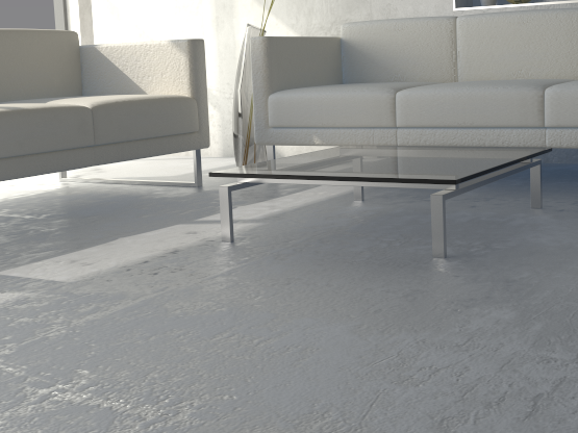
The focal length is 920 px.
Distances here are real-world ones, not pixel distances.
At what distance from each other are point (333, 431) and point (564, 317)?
0.63 m

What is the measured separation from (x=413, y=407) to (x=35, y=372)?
24.8 inches

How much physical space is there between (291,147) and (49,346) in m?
3.10

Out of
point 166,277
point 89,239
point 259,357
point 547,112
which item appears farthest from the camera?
point 547,112

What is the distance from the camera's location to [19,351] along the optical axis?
65.0 inches

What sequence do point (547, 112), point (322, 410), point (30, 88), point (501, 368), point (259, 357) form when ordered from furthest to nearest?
1. point (30, 88)
2. point (547, 112)
3. point (259, 357)
4. point (501, 368)
5. point (322, 410)

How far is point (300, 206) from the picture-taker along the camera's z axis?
310 cm

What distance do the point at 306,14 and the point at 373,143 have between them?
4.15 feet

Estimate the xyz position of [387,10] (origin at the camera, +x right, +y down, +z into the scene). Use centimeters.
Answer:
(46, -96, 427)

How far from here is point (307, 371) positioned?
146 centimetres

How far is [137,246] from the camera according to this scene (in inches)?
101

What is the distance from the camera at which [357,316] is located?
5.72ft

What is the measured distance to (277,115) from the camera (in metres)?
3.69

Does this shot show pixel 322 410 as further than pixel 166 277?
No

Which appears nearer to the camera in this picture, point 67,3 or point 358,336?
point 358,336

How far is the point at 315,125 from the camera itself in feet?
11.8

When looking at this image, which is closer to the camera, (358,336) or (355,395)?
(355,395)

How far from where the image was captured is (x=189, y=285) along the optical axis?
2067mm

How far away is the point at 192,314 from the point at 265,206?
1.34 meters

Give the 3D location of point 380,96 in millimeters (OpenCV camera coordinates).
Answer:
(343, -451, 3431)

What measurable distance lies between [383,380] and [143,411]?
35 centimetres

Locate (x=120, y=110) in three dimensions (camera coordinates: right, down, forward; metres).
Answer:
(-0.60, -0.38, 3.30)

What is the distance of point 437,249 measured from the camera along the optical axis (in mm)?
2206
